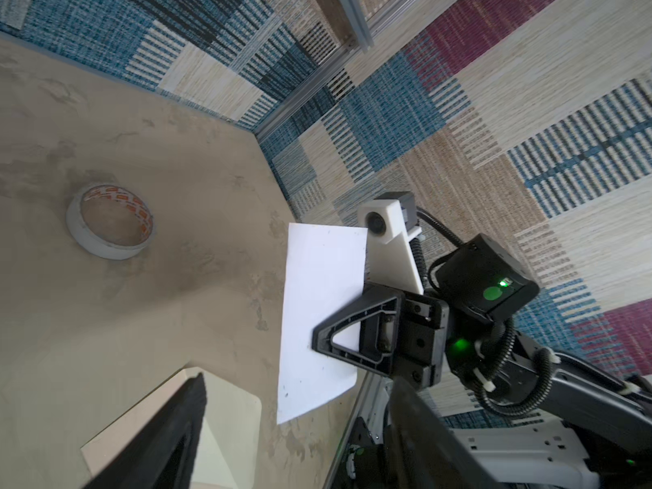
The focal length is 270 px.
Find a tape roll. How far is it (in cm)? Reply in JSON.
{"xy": [95, 245], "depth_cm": 30.5}
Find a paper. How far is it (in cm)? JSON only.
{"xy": [326, 250], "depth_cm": 20.4}
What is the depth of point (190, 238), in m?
0.441
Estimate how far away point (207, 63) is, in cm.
57.7
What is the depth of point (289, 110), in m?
0.822
